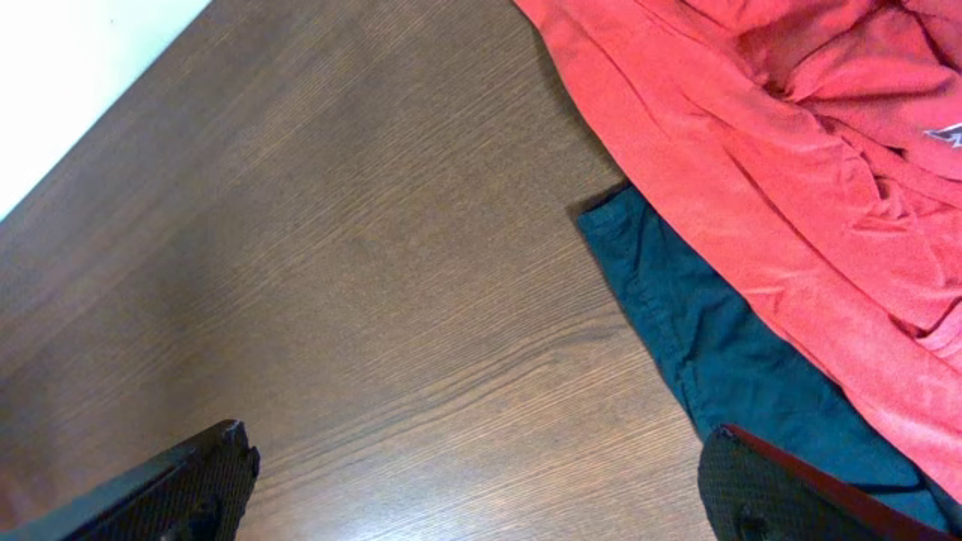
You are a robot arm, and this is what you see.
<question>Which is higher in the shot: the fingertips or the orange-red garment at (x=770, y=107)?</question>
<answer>the orange-red garment at (x=770, y=107)</answer>
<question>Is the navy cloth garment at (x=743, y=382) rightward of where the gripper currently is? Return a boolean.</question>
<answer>true</answer>
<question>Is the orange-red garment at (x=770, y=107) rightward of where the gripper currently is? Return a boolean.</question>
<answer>true</answer>
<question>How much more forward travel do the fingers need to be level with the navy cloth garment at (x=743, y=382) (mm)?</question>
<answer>184 millimetres</answer>
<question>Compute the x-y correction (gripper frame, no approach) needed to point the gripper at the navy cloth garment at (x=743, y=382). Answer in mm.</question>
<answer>171 millimetres right, then 125 millimetres down</answer>
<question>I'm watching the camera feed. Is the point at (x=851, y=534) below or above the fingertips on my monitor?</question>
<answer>below</answer>
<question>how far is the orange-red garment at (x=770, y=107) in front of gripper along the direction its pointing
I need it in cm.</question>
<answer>21.5 centimetres</answer>
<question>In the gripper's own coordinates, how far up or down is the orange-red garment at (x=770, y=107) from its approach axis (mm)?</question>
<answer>41 millimetres up</answer>
